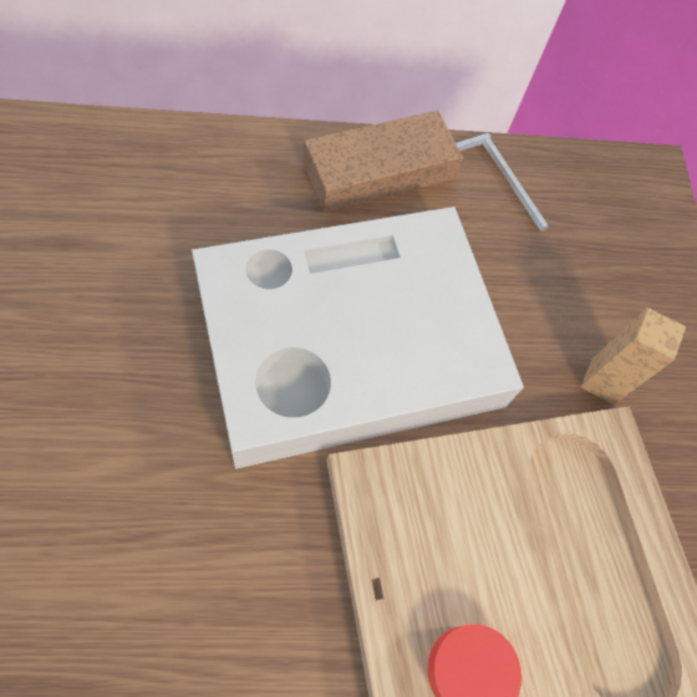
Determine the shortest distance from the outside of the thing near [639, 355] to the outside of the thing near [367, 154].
around 6 inches
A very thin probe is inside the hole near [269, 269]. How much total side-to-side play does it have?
around 1 inch
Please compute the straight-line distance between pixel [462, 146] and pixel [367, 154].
around 3 inches
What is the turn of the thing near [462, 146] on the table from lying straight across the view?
around 65°
